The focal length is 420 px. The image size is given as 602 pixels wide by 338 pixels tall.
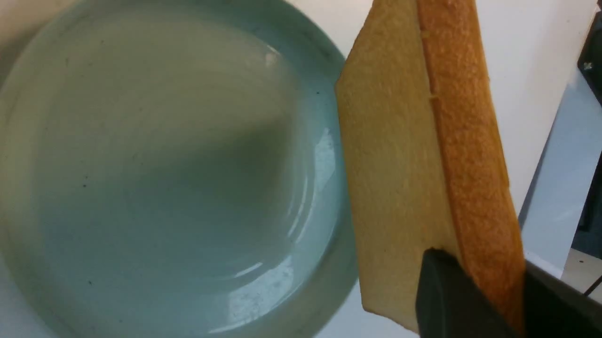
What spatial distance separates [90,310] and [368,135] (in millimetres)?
132

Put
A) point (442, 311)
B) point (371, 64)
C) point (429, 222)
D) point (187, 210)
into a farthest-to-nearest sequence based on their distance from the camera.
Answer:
point (187, 210)
point (371, 64)
point (429, 222)
point (442, 311)

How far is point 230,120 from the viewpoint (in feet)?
0.692

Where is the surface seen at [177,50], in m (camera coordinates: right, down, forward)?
(-0.058, -0.057, 0.197)

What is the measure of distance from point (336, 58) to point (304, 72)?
0.066 ft

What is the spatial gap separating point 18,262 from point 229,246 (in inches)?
3.38

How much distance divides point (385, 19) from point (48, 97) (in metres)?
0.129

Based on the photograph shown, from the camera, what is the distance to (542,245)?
0.428 meters

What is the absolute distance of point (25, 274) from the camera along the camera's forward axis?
0.510ft

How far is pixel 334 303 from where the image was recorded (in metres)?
0.232

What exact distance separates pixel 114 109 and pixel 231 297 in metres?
0.103

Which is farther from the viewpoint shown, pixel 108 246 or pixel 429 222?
pixel 108 246

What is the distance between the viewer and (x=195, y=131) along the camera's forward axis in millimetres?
200

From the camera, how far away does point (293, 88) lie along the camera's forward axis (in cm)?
23.2

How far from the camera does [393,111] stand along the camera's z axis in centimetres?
13.3

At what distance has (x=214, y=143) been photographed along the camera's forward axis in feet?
0.673

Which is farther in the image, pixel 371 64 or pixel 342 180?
pixel 342 180

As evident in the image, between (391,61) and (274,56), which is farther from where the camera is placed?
(274,56)

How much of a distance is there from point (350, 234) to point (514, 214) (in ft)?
0.480

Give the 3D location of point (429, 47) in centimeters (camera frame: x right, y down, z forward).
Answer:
(3.1, -3.1, 10.6)

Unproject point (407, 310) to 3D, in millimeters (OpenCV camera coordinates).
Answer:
(35, 45, 142)

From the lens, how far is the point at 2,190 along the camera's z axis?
0.500 feet

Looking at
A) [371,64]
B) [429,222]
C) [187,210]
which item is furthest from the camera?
[187,210]
